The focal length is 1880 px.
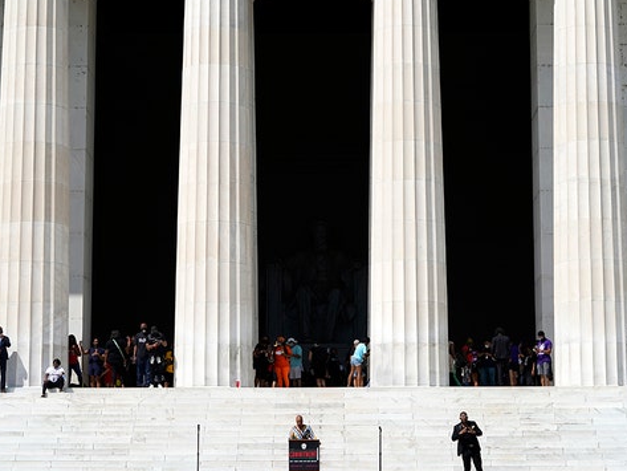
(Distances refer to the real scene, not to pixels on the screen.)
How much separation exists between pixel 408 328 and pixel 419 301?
0.86m

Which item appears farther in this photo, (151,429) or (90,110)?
(90,110)

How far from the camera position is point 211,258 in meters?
56.5

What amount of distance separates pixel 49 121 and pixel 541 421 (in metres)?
17.9

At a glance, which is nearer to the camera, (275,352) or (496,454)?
(496,454)

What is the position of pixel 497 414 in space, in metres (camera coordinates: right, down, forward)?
(5.05, 4.91, 51.45)

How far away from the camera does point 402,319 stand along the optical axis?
184 ft

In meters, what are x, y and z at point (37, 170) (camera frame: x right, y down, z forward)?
(-8.40, -1.98, 57.26)

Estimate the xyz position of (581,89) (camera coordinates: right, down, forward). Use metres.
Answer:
(8.22, -4.48, 57.61)

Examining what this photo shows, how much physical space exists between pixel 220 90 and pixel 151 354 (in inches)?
328

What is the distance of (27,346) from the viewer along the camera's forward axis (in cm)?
5612

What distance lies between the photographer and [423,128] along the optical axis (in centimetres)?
5730

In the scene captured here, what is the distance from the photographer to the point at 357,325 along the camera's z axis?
230ft

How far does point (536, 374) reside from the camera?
60.0m

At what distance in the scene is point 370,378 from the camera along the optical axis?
56758 millimetres

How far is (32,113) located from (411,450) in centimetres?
1694

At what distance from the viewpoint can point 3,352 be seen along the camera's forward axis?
54371 mm

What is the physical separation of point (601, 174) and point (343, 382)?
1380 centimetres

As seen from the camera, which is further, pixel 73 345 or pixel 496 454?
pixel 73 345

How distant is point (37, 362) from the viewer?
2209 inches

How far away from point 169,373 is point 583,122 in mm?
15008
